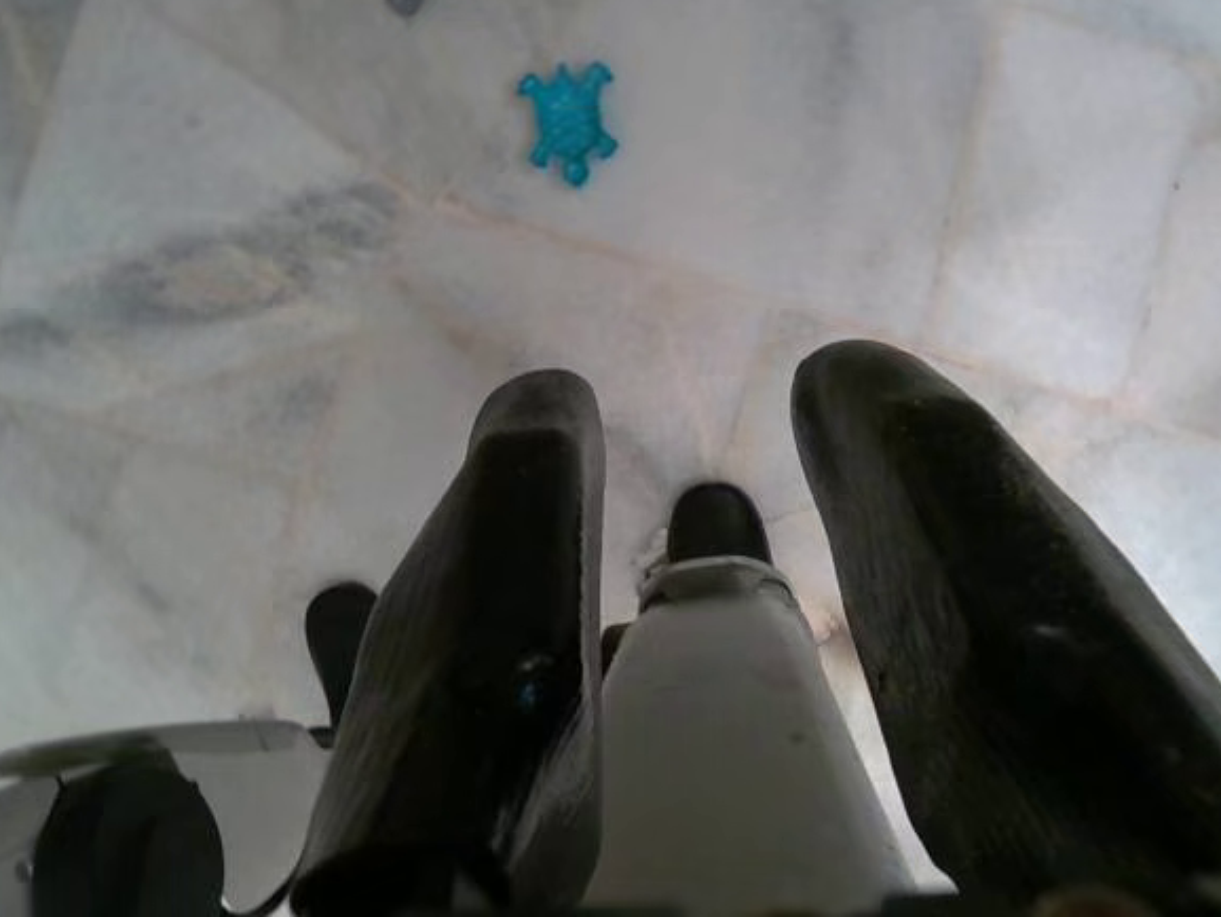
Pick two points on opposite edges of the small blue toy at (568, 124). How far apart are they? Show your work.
Actual size ≈ 9.2 cm
Opposite edges: (563, 64), (574, 184)
Size in the image = √((574 - 563)² + (184 - 64)²) = 121 px
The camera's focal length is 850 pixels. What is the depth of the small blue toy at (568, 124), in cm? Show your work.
Distance from the camera = focal length × actual size / size in the image = 850 × 9.2 / 121 = 64.6 cm
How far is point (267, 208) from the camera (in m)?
0.665
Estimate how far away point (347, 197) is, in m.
0.658
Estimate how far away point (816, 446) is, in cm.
9.4
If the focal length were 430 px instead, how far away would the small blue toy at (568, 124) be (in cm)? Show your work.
Distance from the camera = focal length × actual size / size in the image = 430 × 9.2 / 121 = 32.7 cm
